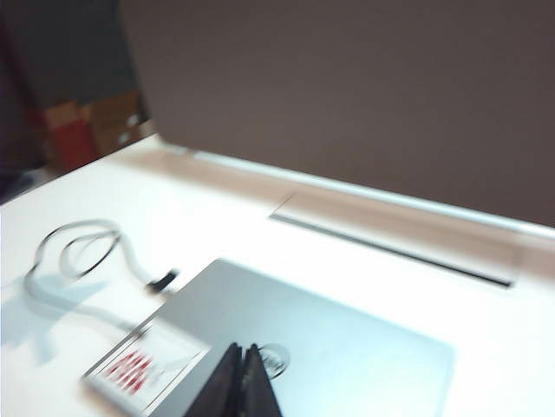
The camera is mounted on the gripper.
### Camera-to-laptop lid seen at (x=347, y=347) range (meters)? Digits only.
0.420

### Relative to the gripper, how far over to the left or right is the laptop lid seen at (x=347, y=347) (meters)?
0.073 right

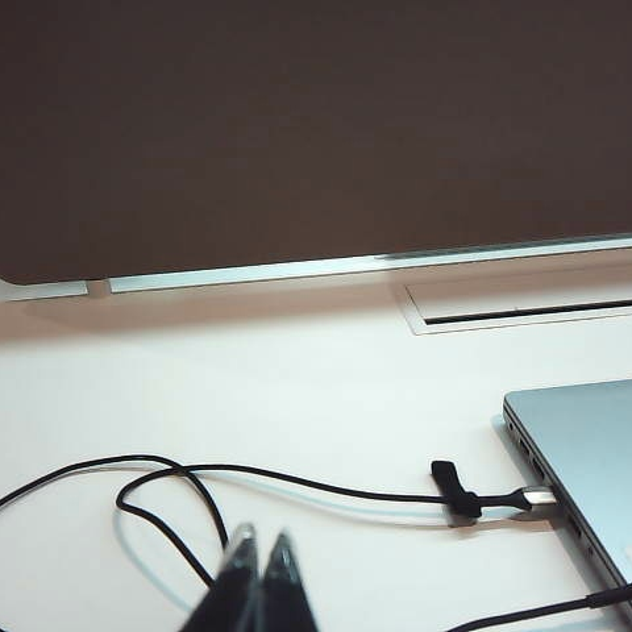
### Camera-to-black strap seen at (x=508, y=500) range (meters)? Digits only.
0.313

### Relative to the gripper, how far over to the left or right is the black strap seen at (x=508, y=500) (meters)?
0.105 right

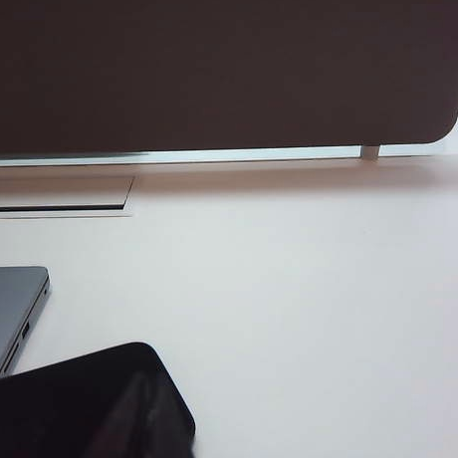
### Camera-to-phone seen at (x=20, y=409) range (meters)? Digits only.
0.255

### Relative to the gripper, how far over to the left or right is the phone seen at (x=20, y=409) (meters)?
0.090 left

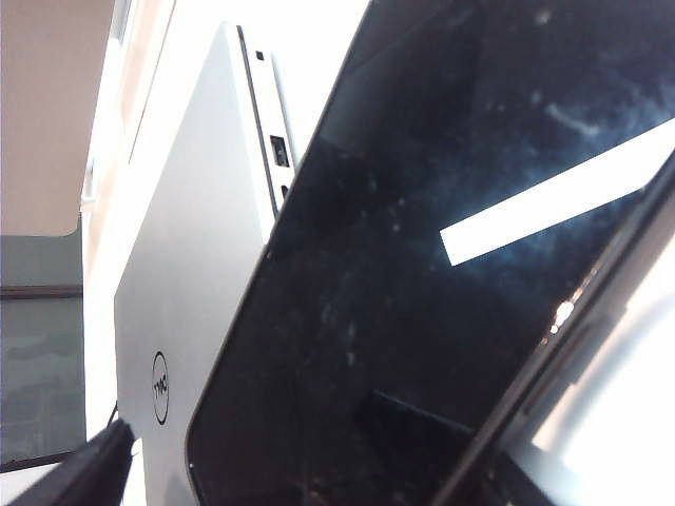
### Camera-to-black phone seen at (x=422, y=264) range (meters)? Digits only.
0.091

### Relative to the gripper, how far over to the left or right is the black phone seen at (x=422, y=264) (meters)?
0.024 right

